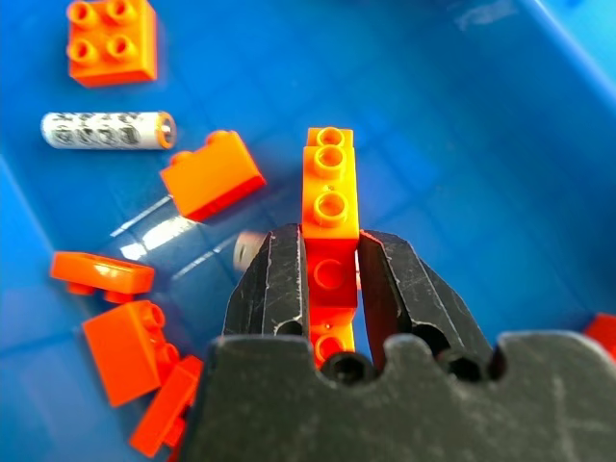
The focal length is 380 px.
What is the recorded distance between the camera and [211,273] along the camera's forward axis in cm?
14.0

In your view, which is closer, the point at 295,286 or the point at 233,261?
the point at 295,286

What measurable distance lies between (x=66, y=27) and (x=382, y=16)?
13.1 cm

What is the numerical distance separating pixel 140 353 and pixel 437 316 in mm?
98

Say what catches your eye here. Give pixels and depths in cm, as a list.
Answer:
- narrow orange brick [330,207]: 11.2 cm

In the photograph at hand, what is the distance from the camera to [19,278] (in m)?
0.12

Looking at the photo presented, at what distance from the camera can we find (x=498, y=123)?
0.14 meters

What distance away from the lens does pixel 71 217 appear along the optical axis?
0.483ft

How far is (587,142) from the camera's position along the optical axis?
5.38 inches

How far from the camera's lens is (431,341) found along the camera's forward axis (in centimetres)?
6.9

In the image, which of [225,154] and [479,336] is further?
[225,154]

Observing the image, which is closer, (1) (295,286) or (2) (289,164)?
(1) (295,286)

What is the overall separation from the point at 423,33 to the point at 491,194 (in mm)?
68

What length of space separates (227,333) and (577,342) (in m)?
0.06

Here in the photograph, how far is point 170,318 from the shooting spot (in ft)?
0.46

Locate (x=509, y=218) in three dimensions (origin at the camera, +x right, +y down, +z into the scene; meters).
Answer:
(0.074, -0.004, 0.136)

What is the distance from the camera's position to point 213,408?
51 mm

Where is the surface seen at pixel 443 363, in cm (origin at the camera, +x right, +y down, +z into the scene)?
(2.3, 2.2, 6.2)
